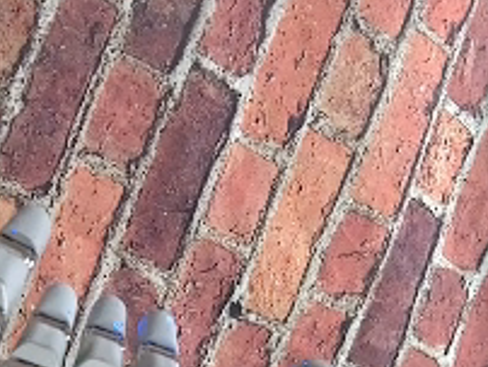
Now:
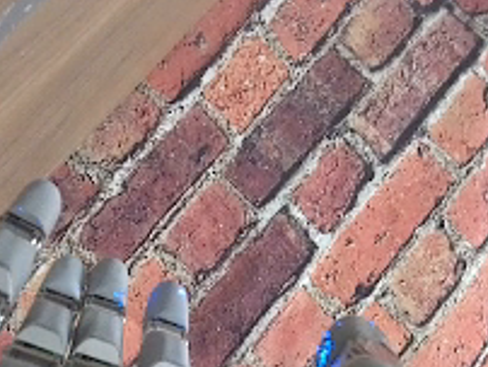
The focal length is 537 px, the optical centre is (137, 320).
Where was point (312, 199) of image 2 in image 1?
[221, 43]
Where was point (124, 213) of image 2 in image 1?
[34, 129]
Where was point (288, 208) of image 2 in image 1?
[200, 63]
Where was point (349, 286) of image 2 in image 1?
[280, 122]
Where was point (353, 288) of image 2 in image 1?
[286, 123]
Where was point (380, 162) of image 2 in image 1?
out of view
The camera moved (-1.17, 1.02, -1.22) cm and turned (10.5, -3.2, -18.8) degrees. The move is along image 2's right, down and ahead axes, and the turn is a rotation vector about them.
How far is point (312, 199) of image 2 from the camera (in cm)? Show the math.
Same point in image 1: (221, 43)
Lens distortion: small, but non-square pixels can throw off triangulation
Depth by eye: about 56.8 cm
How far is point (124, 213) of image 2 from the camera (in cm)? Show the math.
Same point in image 1: (34, 129)
Lens distortion: small, but non-square pixels can throw off triangulation
Depth by eye: about 54.6 cm
